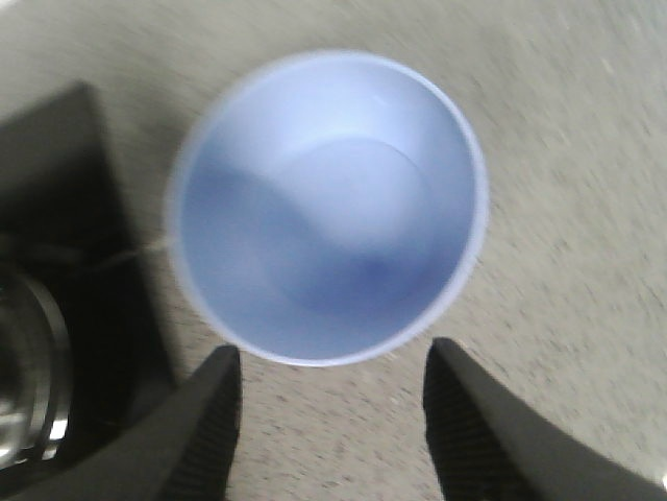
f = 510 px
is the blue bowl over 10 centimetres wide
Yes
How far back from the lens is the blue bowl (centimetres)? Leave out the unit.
30.2
